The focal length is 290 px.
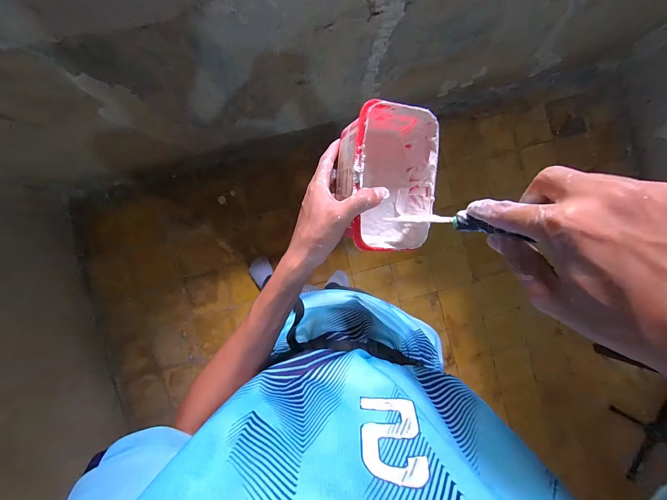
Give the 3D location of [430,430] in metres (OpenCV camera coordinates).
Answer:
(0.087, 0.163, 0.258)

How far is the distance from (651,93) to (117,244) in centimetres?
241.9

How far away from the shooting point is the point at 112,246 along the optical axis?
1239 mm

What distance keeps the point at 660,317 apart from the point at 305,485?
8.59 inches

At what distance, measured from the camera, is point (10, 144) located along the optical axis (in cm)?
82.8

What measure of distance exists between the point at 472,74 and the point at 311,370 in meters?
1.503

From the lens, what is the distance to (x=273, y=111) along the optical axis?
1.134 metres

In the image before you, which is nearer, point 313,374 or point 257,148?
point 313,374

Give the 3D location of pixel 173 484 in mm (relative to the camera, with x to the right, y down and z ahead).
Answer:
(-110, 161, 196)

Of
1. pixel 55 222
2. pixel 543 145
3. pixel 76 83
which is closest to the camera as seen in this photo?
pixel 76 83

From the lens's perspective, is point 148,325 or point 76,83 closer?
point 76,83

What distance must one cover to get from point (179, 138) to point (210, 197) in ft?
0.953

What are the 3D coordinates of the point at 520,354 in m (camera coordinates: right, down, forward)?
(0.953, 0.535, 1.458)

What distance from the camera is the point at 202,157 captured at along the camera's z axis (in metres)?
1.251

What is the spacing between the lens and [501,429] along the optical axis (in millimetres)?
280

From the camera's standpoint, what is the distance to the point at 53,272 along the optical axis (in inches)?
43.43

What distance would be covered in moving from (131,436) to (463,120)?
5.412 ft

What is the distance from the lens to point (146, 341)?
4.361ft

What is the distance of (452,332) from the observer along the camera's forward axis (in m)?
1.497

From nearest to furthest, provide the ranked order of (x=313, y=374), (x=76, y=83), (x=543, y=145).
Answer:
(x=313, y=374)
(x=76, y=83)
(x=543, y=145)

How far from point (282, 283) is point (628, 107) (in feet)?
6.097

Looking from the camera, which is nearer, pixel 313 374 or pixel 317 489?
pixel 317 489

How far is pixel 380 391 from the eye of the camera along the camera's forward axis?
12.19 inches
